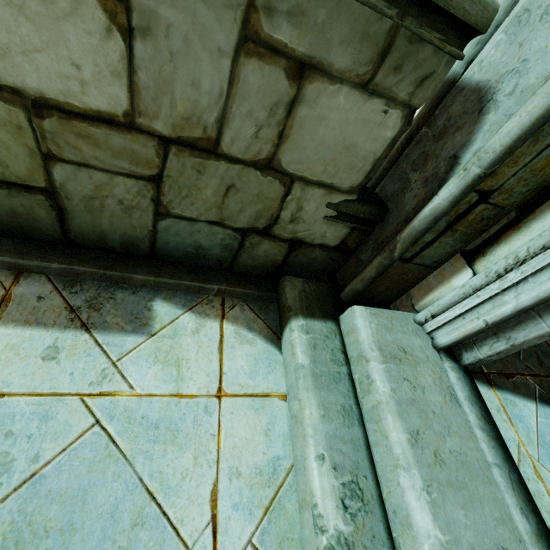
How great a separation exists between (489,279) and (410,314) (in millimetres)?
459

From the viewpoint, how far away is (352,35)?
893 millimetres

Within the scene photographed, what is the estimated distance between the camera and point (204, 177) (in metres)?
1.26

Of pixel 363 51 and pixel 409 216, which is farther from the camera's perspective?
pixel 409 216

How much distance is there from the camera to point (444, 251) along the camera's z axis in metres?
1.48

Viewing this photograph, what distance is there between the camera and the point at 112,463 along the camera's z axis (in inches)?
43.6

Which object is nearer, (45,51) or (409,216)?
(45,51)

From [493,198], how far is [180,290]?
5.44ft

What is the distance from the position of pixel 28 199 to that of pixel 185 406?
121 cm

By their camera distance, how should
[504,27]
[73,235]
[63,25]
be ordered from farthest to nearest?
[73,235] > [504,27] > [63,25]

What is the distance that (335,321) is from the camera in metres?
1.65

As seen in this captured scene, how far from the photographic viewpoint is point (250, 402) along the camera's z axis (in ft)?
4.71

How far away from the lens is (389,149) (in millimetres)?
1254

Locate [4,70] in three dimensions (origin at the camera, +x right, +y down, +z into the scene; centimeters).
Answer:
(-88, -66, 90)

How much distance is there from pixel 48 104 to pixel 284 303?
1359 mm

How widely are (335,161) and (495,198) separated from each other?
0.72m

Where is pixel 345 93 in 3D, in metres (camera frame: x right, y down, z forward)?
(0.27, -0.68, 1.04)

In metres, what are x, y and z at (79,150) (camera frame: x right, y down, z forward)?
(-0.79, -0.50, 1.11)

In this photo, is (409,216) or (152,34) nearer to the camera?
(152,34)

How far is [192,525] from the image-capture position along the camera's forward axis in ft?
3.55

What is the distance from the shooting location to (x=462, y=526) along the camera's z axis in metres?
1.01

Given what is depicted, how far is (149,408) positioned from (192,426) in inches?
8.6

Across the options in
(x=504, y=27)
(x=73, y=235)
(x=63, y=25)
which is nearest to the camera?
(x=63, y=25)
